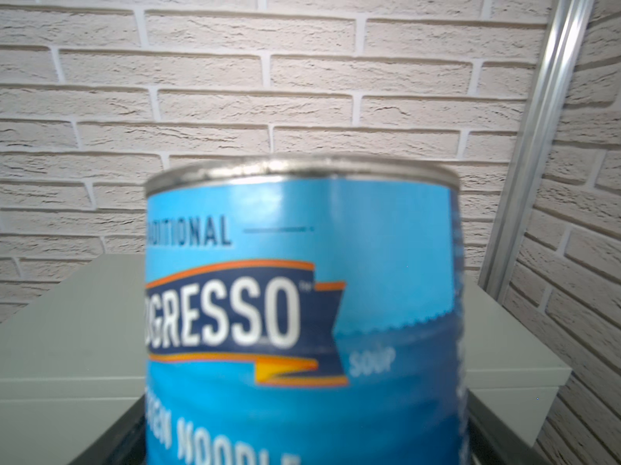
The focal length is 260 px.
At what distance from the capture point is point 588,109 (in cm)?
35.1

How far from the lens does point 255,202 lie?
1.74 inches

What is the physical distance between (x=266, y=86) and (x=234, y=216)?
41.1 centimetres

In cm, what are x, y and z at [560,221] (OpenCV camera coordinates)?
(36.7, -1.6, 39.1)

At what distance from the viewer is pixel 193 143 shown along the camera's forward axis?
1.388ft

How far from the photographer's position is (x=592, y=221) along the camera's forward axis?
0.346m

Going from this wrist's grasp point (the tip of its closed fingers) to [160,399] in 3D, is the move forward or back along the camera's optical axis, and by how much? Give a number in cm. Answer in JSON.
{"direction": "back", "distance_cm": 4.3}

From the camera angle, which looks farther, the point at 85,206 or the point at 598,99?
the point at 85,206

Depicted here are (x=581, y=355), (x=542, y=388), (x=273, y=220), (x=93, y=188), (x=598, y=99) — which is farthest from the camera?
(x=93, y=188)

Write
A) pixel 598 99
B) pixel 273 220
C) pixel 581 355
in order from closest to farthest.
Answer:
1. pixel 273 220
2. pixel 598 99
3. pixel 581 355

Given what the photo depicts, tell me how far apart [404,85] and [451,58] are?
75mm

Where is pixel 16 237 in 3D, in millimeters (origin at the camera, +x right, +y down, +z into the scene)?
(-547, 8, 476)

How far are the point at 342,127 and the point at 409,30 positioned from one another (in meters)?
0.154

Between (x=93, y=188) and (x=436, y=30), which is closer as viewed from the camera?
(x=436, y=30)

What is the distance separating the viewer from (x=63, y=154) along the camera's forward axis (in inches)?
16.66

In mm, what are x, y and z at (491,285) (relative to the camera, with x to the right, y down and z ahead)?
(340, 93, 502)

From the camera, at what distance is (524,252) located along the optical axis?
45.8 centimetres

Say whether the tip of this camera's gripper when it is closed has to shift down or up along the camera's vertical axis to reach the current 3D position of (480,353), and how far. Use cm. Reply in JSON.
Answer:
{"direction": "down", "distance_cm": 5.6}

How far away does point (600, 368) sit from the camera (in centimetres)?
33.9

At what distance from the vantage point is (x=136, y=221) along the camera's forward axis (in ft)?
1.542

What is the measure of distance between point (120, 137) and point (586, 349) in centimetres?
73.4

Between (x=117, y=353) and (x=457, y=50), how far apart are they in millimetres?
548

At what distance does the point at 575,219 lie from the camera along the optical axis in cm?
37.0

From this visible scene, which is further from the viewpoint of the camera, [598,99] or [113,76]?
[113,76]

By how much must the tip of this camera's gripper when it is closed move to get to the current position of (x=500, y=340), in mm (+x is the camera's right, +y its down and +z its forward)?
(188, 50, 166)

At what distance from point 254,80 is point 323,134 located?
5.07 inches

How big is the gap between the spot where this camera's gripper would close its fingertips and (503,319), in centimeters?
29.0
